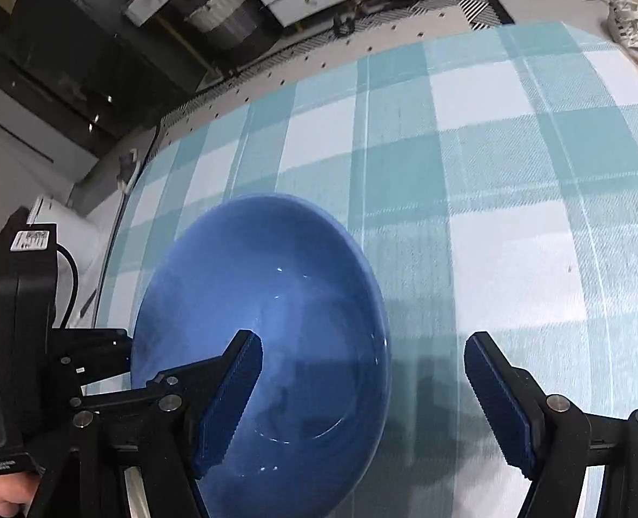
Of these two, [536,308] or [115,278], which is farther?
[115,278]

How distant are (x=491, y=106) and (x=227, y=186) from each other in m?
0.283

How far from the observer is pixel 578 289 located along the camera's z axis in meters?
0.149

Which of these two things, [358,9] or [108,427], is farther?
[358,9]

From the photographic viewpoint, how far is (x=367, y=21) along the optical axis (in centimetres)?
112.3

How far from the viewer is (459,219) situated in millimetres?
206

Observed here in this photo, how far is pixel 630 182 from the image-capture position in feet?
0.469

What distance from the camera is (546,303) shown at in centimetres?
15.8

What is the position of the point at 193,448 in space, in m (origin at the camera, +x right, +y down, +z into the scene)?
(-0.031, 0.045, 0.066)

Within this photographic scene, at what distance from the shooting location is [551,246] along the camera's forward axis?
166 millimetres

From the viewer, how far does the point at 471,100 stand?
232 millimetres

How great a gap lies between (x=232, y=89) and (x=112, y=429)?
1693 mm

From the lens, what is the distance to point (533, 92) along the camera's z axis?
203 mm

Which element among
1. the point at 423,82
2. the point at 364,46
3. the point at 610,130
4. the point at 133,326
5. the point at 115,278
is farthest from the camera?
the point at 364,46

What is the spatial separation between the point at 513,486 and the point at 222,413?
16.6 centimetres

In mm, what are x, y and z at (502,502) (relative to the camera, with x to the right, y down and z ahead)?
(99, 142, 130)

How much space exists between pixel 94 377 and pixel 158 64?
190.3 cm

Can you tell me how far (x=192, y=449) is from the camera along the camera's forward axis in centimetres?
6.6

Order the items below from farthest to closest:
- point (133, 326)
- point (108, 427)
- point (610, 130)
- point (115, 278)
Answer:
point (115, 278) > point (133, 326) > point (610, 130) > point (108, 427)

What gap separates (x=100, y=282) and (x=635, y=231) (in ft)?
3.088

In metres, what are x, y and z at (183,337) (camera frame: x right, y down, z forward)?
(-0.092, 0.052, 0.206)

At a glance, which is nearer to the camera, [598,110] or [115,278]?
[598,110]

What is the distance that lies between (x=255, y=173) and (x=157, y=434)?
1.012 feet
